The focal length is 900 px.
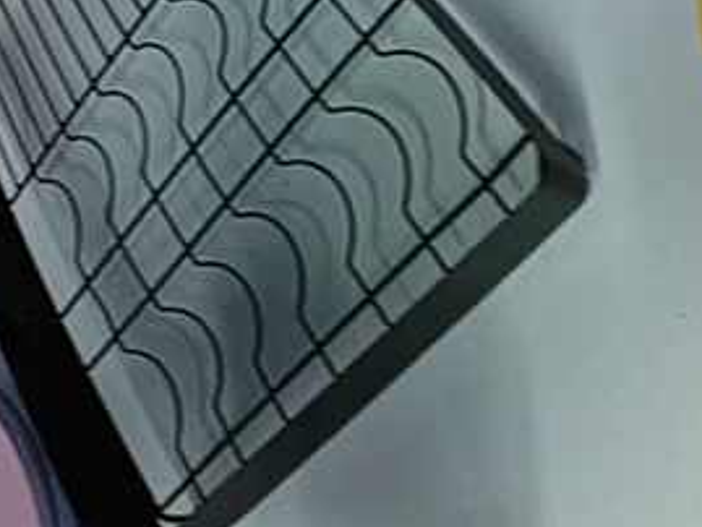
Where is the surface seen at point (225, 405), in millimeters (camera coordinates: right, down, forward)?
(-62, 71, 440)

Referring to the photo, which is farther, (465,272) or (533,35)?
(533,35)

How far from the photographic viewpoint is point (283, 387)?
0.42 m

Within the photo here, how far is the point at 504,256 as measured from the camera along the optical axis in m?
0.34

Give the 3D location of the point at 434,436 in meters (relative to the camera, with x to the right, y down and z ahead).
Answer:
(0.036, 0.077, 0.392)

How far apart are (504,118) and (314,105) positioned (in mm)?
98

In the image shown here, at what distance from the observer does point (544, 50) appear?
0.37 metres

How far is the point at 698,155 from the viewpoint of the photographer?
0.33 meters

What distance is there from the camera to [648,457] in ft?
1.11

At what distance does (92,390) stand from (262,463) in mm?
148

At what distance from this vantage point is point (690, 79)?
33.5 centimetres

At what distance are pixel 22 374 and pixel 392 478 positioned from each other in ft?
0.67

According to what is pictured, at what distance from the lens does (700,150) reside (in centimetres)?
33.1

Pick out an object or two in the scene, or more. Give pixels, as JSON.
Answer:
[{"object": "dish rack", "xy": [361, 332]}]

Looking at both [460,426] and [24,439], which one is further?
[24,439]

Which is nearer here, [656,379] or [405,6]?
[656,379]

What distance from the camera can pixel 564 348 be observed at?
1.180 feet

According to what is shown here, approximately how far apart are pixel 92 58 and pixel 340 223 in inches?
8.23
